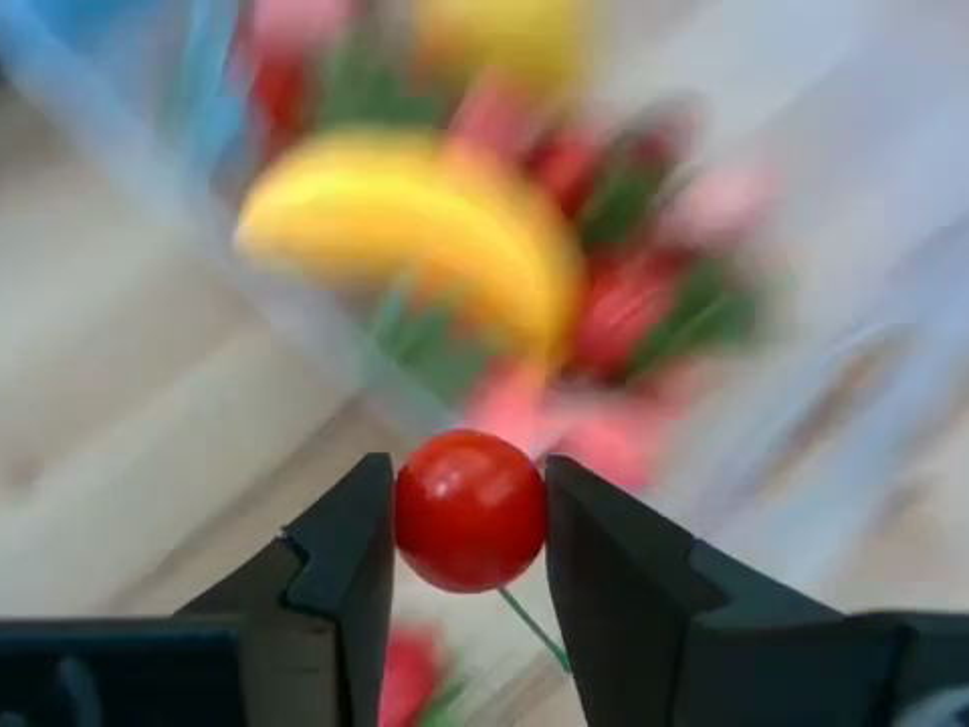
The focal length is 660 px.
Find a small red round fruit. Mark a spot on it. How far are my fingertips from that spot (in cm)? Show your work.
Where the fingertips would meet: at (466, 486), depth ≈ 11.0 cm
Small red round fruit: at (469, 483), depth ≈ 9.4 cm
Ahead = object depth - fingertip depth = 9.4 - 11.0 = -1.6 cm
Right of the fingertips ≈ -0.1 cm
Down from the fingertips ≈ -0.3 cm
Total distance = √(ahead² + right² + down²) = √((-1.6)² + (-0.1)² + (-0.3)²) = 1.6 cm
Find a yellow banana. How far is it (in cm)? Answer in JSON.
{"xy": [380, 202], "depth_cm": 16.0}
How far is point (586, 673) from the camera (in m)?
0.080
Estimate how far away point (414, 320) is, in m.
0.164
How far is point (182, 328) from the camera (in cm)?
18.0
